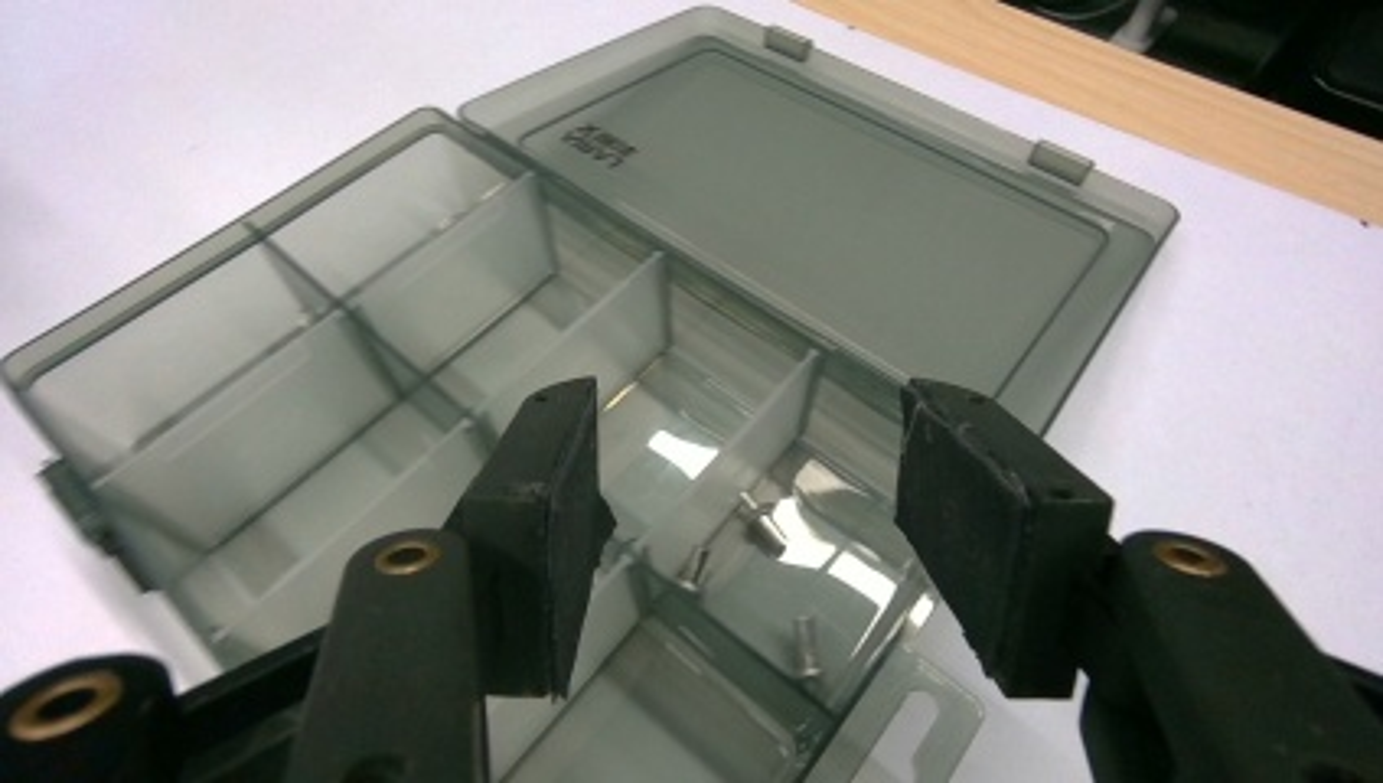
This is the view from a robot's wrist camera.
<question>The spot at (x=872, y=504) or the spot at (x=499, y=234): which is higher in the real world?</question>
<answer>The spot at (x=499, y=234) is higher.</answer>
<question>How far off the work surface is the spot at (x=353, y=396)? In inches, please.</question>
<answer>It's 0.6 in up.</answer>
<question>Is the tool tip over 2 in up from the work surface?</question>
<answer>yes</answer>
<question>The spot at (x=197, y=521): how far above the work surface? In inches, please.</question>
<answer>Its height is 0.6 in.</answer>
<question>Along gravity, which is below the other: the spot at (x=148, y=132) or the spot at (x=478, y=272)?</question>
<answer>The spot at (x=148, y=132) is lower.</answer>
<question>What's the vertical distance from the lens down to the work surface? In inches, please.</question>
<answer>The camera is at 6.9 in.</answer>
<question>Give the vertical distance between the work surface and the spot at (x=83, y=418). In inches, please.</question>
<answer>Its height is 0.8 in.</answer>
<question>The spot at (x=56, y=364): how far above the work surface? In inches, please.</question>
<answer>It's 1.5 in up.</answer>
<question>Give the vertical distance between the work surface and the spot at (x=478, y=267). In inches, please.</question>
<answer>Its height is 1.0 in.</answer>
